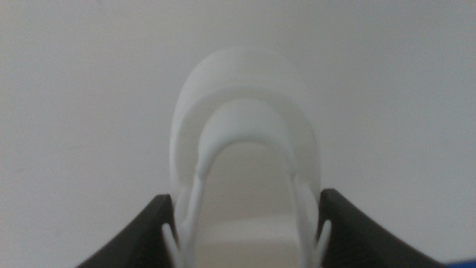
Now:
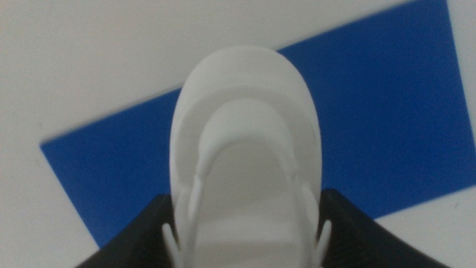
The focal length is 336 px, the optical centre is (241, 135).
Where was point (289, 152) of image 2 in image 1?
moved
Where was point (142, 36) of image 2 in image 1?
out of view
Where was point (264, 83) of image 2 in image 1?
moved
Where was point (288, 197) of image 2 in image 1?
moved
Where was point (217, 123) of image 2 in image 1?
moved
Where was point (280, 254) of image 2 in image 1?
moved
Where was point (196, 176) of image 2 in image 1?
moved
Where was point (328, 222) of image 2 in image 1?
on the gripper
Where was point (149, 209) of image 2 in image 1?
on the gripper
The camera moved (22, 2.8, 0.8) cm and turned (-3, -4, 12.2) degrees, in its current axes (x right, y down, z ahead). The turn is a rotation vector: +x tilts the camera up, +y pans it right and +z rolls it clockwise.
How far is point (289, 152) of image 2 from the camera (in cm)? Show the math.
Same point in image 1: it moved, so can't triangulate
Estimated depth ≈ 13.3 cm
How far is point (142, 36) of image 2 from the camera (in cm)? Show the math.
Same point in image 1: out of view, so can't triangulate
Estimated depth ≈ 15.8 cm
